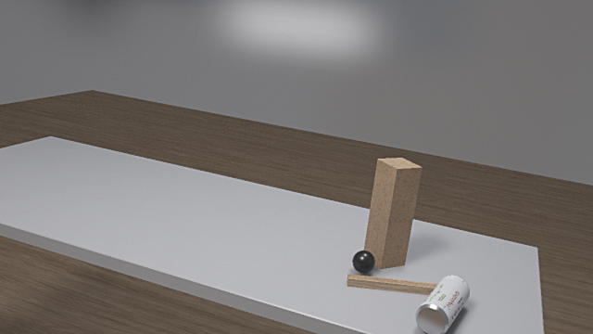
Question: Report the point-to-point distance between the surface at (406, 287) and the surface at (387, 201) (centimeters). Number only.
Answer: 15.9

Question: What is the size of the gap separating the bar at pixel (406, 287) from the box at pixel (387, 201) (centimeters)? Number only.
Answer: 6.3

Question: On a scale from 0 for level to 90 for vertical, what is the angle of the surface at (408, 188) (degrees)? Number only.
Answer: 90

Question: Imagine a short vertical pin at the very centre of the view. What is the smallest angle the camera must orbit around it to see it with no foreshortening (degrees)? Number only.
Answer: 17

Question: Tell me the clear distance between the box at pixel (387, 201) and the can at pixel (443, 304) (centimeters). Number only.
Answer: 12.1

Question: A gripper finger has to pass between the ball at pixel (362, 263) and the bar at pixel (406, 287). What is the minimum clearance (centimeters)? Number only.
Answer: 2.3

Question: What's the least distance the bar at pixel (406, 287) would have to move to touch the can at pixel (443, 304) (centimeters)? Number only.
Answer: 0.6

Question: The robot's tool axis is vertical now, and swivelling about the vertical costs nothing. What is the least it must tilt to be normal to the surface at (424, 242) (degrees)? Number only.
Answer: 0

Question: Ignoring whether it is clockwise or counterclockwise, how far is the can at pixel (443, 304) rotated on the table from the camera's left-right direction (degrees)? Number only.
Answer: 59

